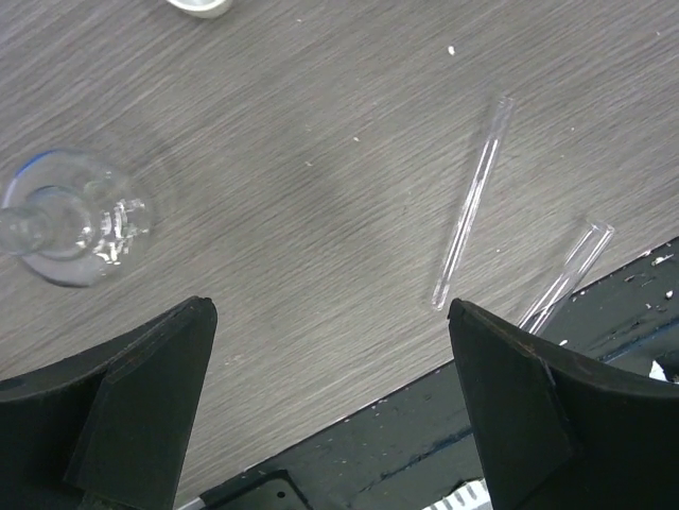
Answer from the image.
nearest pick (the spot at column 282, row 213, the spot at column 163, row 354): spot at column 163, row 354
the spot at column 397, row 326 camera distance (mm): 299
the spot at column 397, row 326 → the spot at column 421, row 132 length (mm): 135
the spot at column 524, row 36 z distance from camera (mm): 260
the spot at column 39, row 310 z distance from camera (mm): 283
